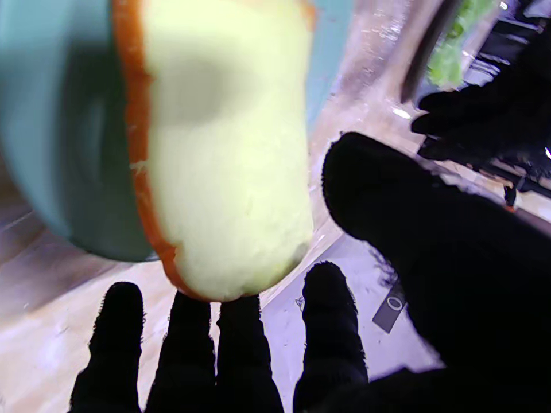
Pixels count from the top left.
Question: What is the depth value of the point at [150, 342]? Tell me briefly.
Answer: The depth of the point at [150, 342] is 0.263 m.

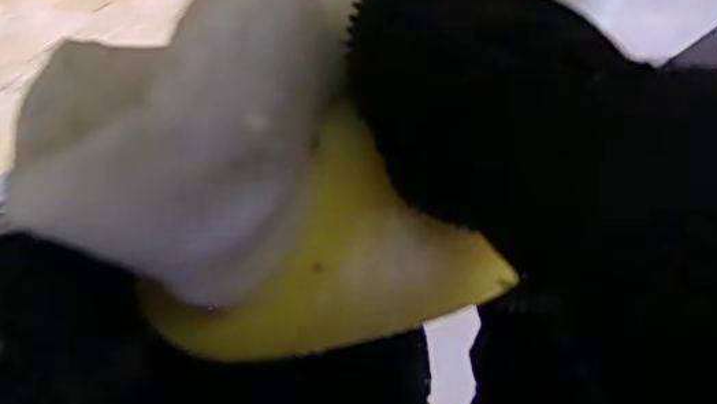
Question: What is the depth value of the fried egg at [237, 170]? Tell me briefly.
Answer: The depth of the fried egg at [237, 170] is 0.074 m.

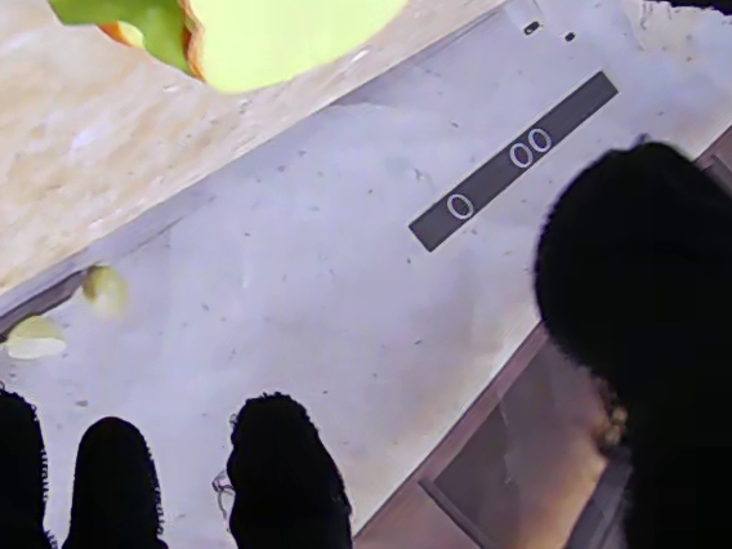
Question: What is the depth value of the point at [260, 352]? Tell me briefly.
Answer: The depth of the point at [260, 352] is 0.610 m.

